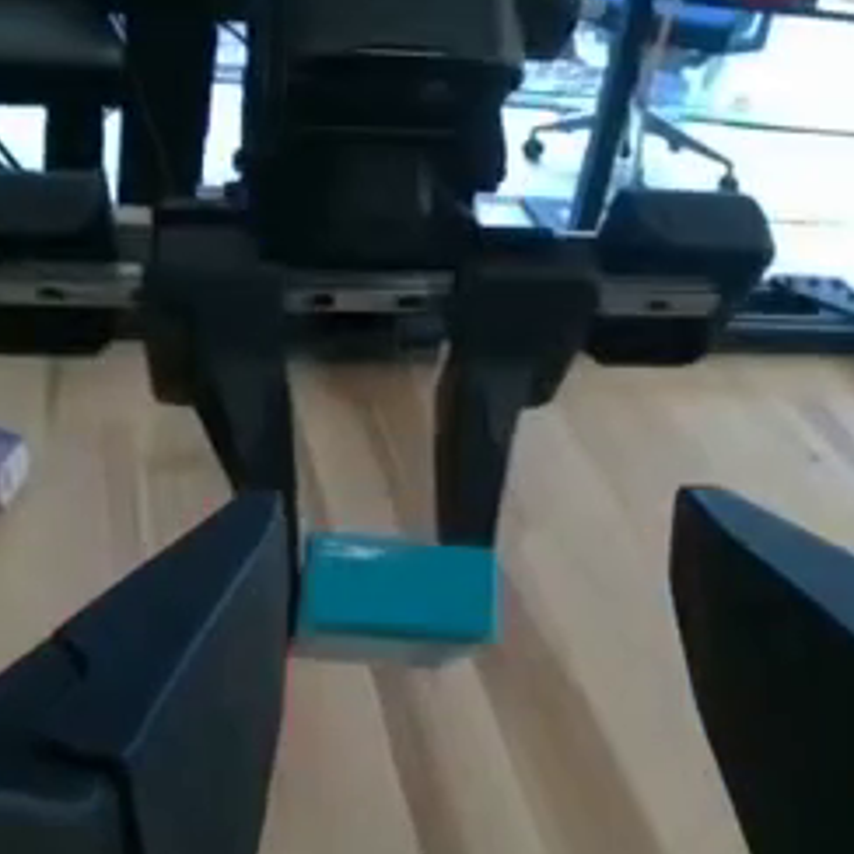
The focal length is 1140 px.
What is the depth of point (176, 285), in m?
0.234
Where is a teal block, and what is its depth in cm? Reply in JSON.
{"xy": [390, 593], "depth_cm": 20.0}
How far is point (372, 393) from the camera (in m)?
0.639
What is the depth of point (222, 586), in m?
0.081
